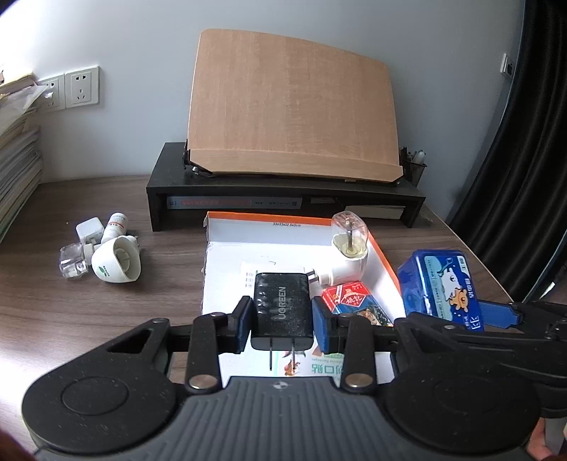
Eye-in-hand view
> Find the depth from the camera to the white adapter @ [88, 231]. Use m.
0.296 m.
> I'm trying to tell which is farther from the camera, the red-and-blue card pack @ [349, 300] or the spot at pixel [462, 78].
The spot at pixel [462, 78].
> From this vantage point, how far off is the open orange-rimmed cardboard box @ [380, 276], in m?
0.325 m.
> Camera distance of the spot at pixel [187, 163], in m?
0.347 m.
